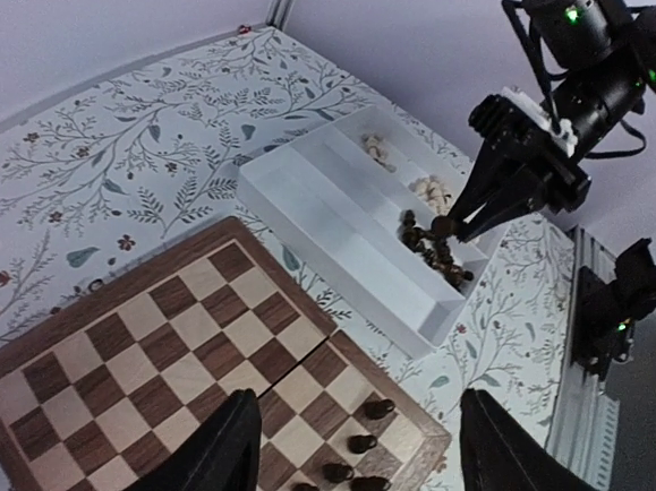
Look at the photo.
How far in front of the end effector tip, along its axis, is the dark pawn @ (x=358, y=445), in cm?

9.3 centimetres

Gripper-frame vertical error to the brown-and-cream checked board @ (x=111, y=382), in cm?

11.4 centimetres down

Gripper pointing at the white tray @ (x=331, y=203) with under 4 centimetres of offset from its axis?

no

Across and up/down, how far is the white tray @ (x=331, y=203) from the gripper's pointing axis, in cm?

3.3 centimetres left, 8.8 centimetres down

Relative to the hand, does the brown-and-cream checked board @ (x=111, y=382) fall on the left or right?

left

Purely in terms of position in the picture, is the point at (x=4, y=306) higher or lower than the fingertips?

higher

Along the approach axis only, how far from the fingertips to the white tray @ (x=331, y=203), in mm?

334 millimetres

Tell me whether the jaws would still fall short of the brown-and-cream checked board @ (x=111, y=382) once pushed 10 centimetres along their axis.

no

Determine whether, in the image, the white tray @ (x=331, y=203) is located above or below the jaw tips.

above

